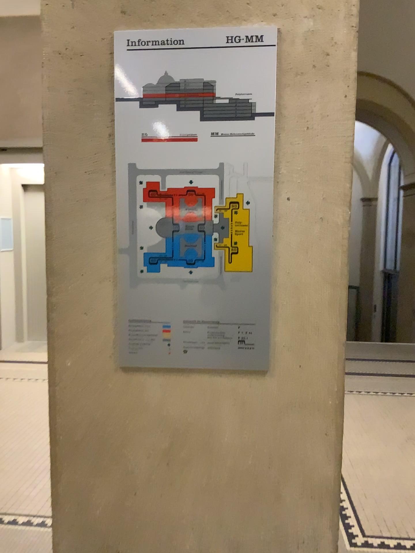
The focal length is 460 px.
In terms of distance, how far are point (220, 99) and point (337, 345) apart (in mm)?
720

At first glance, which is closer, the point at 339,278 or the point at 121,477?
the point at 339,278

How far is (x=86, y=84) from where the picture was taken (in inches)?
48.6

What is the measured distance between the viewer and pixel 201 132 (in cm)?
121

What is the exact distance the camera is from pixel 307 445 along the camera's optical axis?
1261 mm

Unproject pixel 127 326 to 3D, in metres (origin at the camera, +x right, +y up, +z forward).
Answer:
(-0.22, -0.15, 1.27)

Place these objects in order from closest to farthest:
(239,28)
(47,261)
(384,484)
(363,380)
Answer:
(239,28) < (47,261) < (384,484) < (363,380)

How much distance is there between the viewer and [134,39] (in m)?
1.20

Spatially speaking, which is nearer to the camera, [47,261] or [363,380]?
[47,261]

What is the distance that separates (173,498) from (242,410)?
0.33 meters

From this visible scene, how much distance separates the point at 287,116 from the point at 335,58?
0.19 metres

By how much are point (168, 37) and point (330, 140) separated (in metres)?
0.50

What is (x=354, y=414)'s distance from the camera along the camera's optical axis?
12.9ft

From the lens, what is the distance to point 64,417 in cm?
131

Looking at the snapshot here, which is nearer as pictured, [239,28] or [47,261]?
[239,28]

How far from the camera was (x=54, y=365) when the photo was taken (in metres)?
1.30

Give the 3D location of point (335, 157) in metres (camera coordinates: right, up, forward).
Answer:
(0.33, 0.29, 1.20)

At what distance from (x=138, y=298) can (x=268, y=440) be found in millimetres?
532

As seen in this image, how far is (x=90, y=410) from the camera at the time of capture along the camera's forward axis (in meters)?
1.31

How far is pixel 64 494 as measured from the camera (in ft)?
4.38

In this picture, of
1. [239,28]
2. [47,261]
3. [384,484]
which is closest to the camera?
[239,28]

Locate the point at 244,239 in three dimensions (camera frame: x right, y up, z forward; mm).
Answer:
(100, 81, 1223)

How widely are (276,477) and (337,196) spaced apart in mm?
786
